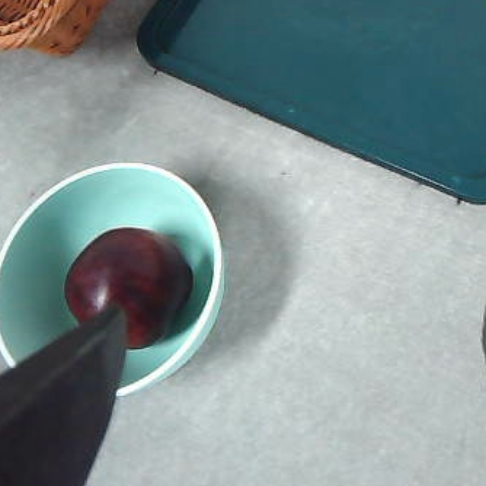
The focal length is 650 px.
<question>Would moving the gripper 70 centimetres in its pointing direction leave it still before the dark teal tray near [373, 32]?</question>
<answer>No.</answer>
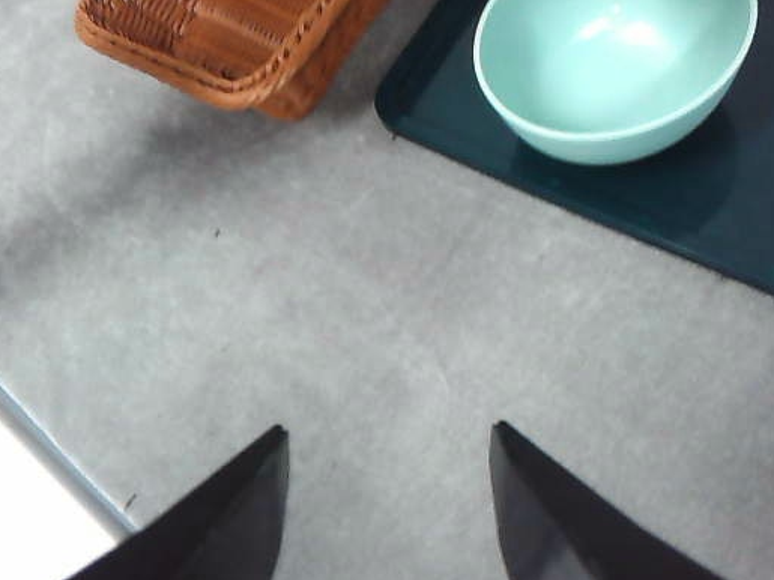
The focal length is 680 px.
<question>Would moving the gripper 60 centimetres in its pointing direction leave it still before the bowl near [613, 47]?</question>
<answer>No.</answer>
